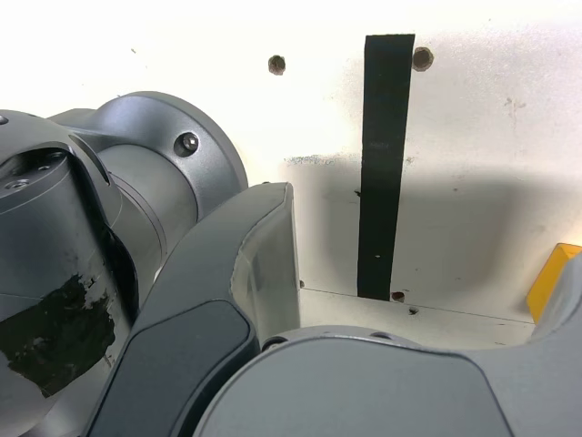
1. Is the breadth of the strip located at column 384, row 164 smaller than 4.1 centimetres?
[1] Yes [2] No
[1]
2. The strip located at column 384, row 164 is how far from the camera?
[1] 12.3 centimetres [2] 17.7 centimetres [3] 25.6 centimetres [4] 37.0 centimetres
[2]
